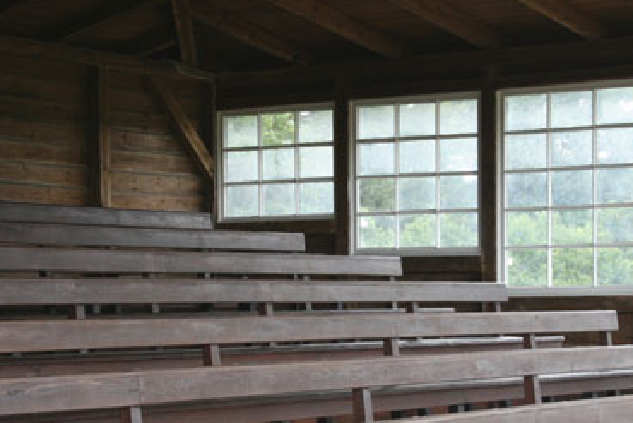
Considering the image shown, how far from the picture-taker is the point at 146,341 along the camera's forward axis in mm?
3472

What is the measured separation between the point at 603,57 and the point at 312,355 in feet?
14.7

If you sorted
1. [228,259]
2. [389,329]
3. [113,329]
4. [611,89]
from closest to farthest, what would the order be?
[113,329] → [389,329] → [228,259] → [611,89]

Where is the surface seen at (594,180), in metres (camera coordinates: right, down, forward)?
(1.88, -0.21, 8.43)

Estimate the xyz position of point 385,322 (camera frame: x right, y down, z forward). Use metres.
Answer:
(0.24, 0.38, 4.29)

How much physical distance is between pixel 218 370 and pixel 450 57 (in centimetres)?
619

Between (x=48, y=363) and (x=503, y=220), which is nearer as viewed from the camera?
(x=48, y=363)

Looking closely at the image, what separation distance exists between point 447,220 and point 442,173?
1.09ft

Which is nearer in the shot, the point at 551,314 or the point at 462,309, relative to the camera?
the point at 551,314

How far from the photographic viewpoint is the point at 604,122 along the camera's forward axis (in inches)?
331

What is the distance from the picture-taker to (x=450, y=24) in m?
8.35

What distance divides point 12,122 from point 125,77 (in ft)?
3.35

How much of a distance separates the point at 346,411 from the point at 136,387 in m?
1.37

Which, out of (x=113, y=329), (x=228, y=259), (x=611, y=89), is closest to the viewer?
(x=113, y=329)

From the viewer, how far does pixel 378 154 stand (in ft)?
30.2

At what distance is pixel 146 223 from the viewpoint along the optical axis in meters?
6.85

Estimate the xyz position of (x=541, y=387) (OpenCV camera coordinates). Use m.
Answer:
(0.87, 0.68, 4.83)

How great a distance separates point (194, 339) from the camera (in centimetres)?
364

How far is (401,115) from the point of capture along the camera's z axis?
9159 mm

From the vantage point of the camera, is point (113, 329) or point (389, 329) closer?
point (113, 329)

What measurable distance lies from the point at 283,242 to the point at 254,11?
268 centimetres

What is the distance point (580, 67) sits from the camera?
849 cm

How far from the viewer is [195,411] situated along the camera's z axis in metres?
3.48
